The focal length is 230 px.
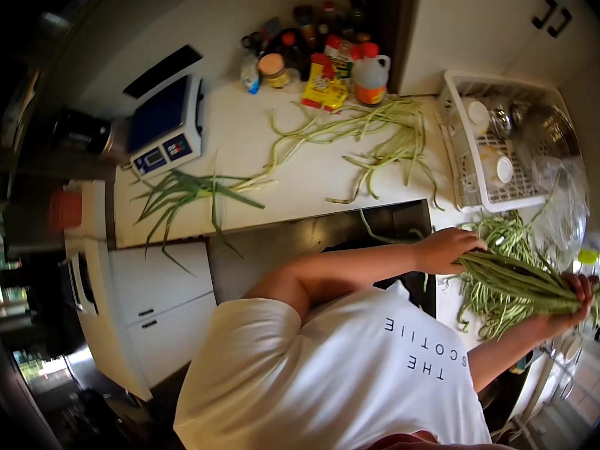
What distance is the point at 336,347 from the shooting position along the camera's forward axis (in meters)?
0.194

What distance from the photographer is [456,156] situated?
19.00 inches

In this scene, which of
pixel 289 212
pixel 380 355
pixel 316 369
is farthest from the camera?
pixel 289 212

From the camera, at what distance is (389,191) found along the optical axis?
22.04 inches

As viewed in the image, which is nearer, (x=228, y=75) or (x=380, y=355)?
(x=380, y=355)

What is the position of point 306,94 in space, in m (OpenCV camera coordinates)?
(0.017, -0.380, 0.594)

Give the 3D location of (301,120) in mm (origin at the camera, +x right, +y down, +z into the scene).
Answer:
(4, -302, 616)

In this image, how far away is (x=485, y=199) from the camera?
0.362 metres

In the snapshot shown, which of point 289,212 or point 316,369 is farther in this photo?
point 289,212

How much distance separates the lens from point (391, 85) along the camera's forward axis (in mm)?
497

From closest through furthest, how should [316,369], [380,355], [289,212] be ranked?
[316,369], [380,355], [289,212]

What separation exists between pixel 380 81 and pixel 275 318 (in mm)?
544

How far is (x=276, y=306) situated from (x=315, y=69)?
60.9 centimetres

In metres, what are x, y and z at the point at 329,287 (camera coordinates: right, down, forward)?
(0.046, 0.100, 0.355)

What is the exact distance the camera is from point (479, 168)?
36.3 centimetres

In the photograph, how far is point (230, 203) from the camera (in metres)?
0.670

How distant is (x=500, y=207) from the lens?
0.352m

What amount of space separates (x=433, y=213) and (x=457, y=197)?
87 mm

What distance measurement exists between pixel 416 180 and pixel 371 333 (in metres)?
0.448

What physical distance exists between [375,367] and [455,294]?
48.3cm

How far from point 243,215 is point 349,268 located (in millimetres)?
399

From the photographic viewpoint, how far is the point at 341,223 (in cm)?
134.9
